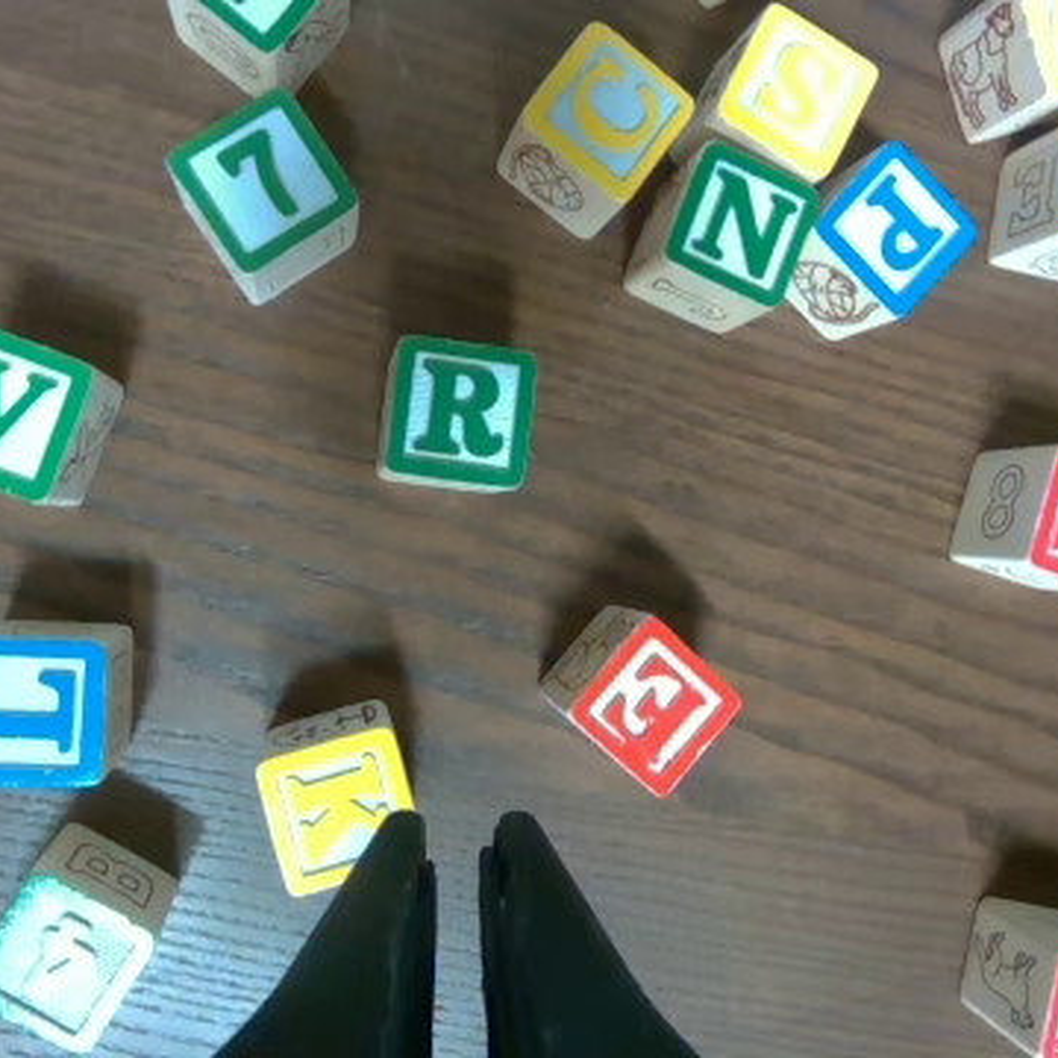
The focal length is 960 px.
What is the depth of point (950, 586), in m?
0.251
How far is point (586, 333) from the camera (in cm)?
23.7
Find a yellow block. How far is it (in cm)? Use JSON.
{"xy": [336, 783], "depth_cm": 20.0}
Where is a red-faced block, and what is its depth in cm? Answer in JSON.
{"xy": [630, 686], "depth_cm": 20.8}
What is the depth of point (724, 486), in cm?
24.2
